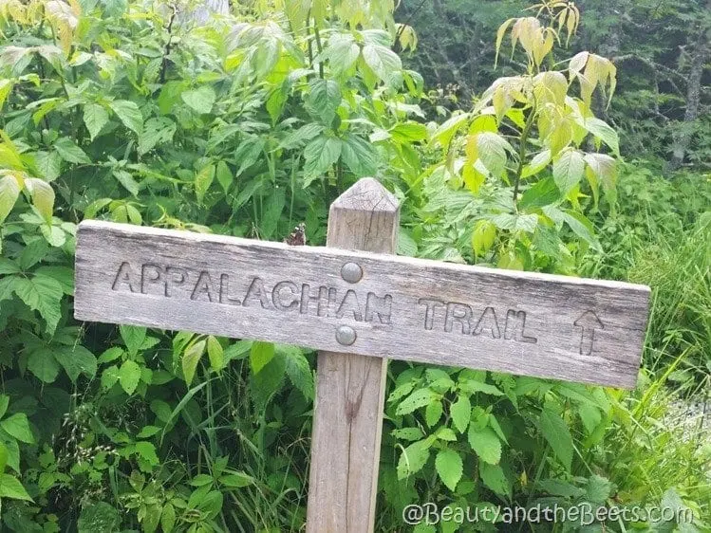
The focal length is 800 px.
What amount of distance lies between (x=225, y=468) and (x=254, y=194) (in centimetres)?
85

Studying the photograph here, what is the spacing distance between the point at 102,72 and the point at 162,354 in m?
0.94

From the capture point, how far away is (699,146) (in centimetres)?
663

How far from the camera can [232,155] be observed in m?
2.61

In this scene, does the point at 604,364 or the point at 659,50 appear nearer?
the point at 604,364

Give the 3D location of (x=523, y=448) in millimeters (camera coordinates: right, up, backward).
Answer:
(511, -553, -2439)

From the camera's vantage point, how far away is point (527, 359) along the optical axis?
152cm

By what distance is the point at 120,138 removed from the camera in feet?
8.88

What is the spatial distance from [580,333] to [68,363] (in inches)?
58.6

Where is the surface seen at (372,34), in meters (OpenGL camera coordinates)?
(0.05, 0.65, -2.26)

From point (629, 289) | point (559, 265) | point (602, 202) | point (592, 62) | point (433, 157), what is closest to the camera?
point (629, 289)

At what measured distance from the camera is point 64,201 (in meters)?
2.61

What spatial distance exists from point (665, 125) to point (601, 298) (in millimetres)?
5871

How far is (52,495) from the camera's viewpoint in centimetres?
254

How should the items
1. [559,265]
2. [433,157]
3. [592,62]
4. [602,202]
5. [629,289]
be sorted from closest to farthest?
[629,289], [592,62], [559,265], [433,157], [602,202]

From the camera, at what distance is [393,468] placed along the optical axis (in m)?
2.37

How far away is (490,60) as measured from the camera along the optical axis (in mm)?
7469

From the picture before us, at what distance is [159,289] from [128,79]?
133 centimetres

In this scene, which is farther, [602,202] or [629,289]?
[602,202]

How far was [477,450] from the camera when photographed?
6.84 ft

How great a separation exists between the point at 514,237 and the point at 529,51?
1.59 ft

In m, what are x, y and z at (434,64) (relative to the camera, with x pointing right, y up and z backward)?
(0.71, 1.82, -7.21)

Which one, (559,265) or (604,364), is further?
(559,265)
